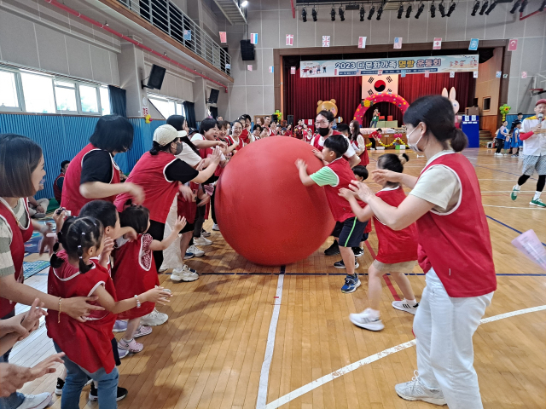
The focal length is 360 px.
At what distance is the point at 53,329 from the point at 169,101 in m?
14.2

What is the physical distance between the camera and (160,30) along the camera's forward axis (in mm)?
10539

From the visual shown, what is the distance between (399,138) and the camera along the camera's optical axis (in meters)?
19.9

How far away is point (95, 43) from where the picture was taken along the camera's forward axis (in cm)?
948

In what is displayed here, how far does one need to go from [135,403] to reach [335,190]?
2.41 meters

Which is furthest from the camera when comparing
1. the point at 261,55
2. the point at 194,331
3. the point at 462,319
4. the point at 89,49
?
the point at 261,55

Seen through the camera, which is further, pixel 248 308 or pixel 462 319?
pixel 248 308

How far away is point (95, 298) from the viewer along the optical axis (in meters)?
1.76

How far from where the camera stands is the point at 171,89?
14438 millimetres

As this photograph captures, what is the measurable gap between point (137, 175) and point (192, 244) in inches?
80.7

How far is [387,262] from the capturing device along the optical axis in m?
2.92

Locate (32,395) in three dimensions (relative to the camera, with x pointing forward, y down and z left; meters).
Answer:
(2.22, 1.16, 1.46)

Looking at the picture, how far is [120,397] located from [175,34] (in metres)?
13.6

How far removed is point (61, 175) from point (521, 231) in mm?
7942

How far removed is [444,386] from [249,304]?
6.40ft

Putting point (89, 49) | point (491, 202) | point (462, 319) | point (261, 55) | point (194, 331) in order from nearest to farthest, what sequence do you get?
point (462, 319) < point (194, 331) < point (491, 202) < point (89, 49) < point (261, 55)

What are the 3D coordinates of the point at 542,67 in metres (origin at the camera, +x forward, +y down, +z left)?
(18.67, -7.01, -13.78)

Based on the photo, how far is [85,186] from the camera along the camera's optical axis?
249 centimetres

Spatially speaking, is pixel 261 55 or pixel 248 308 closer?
pixel 248 308

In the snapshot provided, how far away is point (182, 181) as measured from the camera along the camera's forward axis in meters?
3.16

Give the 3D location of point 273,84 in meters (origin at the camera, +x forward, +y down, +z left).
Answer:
(19.62, -6.45, -0.02)

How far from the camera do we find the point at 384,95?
20.6 m

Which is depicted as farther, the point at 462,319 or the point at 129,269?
the point at 129,269
